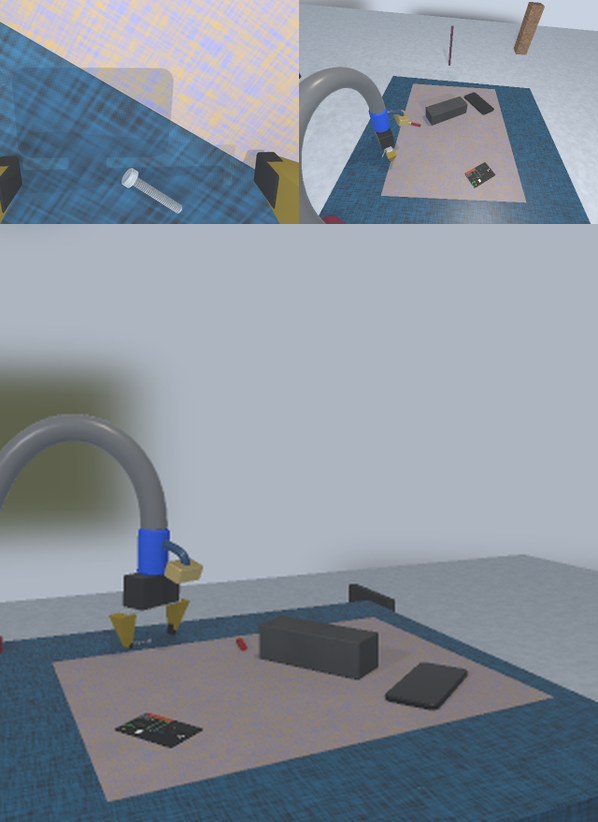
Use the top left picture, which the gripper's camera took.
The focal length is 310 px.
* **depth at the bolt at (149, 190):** 12.4 cm
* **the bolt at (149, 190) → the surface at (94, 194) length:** 2.4 cm
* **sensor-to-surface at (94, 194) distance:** 12.9 cm
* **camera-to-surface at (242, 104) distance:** 12.0 cm
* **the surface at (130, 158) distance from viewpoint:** 12.4 cm
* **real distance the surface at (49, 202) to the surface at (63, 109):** 4.2 cm
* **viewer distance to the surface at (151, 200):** 13.2 cm
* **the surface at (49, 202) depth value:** 12.8 cm
